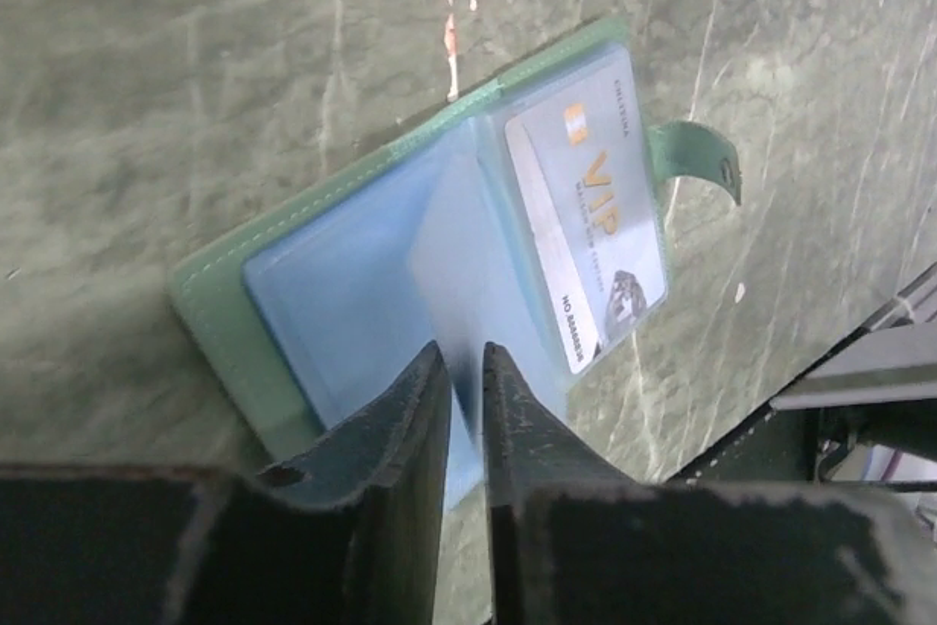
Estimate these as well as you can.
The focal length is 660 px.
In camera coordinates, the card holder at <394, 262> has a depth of 16.4 cm.
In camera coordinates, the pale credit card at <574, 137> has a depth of 19.2 cm.
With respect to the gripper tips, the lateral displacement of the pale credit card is 2.9 cm to the right.
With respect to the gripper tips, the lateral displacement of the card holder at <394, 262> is 1.9 cm to the left.
